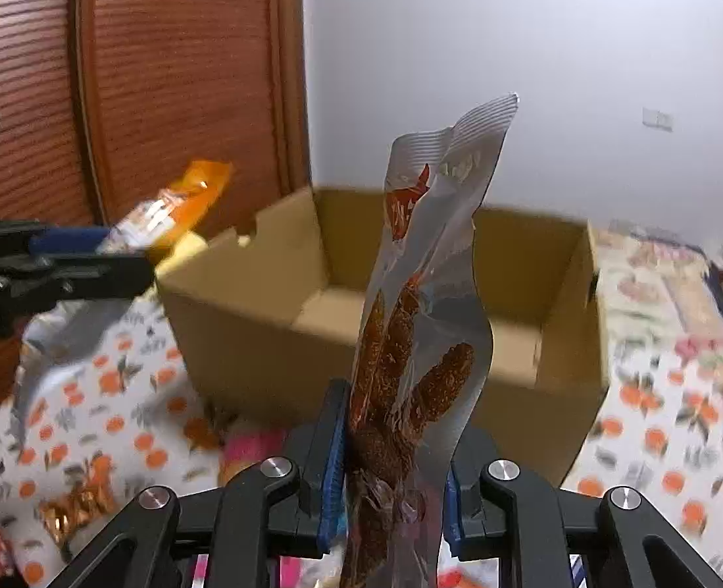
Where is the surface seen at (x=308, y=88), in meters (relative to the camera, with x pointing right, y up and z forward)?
(-0.322, 1.194, 2.140)

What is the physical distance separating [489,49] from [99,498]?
2108 mm

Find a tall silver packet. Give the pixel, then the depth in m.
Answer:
(416, 349), 0.076 m

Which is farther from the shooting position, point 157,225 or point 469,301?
point 157,225

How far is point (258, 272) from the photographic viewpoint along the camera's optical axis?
1.261 feet

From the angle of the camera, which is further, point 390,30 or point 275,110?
point 390,30

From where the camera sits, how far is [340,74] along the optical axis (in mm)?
2018

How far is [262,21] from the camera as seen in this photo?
3.452 feet

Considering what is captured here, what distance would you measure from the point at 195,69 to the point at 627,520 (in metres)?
1.17

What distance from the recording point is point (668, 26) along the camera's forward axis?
1.16m

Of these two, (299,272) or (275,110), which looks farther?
(275,110)

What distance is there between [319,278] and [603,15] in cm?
191.0

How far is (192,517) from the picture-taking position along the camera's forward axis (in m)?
0.07

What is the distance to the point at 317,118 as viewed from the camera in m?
2.22

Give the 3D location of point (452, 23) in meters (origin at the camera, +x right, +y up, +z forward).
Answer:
(0.429, 1.335, 1.640)

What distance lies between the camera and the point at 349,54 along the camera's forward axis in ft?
6.37

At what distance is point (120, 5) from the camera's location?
2.044ft

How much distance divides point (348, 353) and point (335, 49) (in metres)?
2.23
